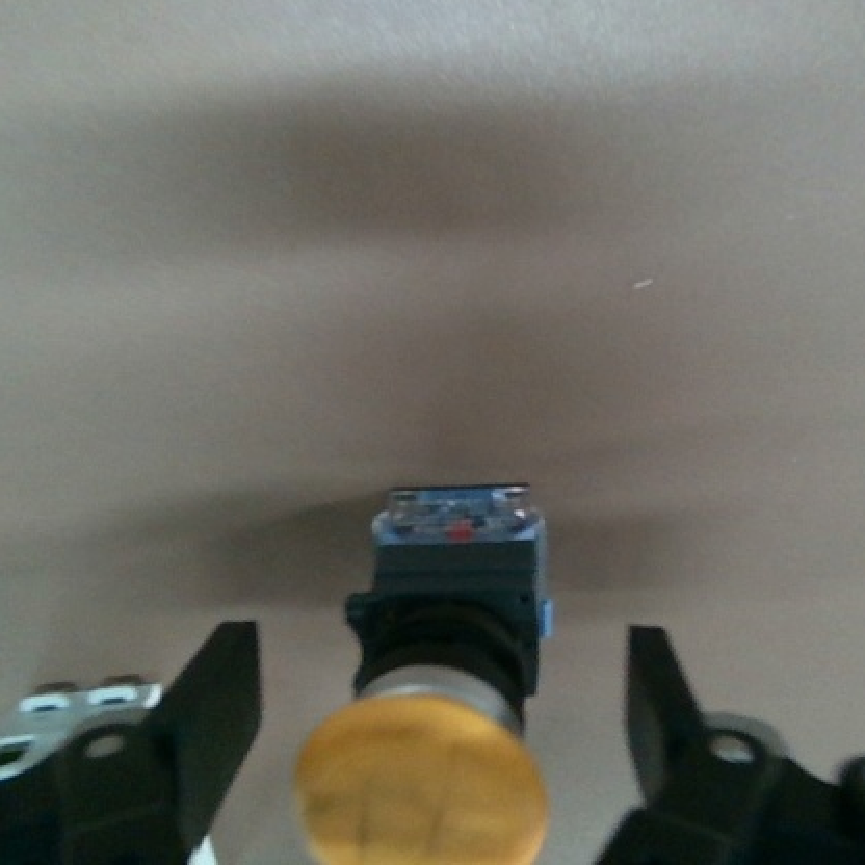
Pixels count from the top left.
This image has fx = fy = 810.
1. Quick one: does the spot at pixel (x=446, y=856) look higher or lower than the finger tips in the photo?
The spot at pixel (x=446, y=856) is lower in the photo.
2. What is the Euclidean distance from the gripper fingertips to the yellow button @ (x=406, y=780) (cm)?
Looks like 4.9 cm.
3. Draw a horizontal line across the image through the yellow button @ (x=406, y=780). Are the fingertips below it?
No.
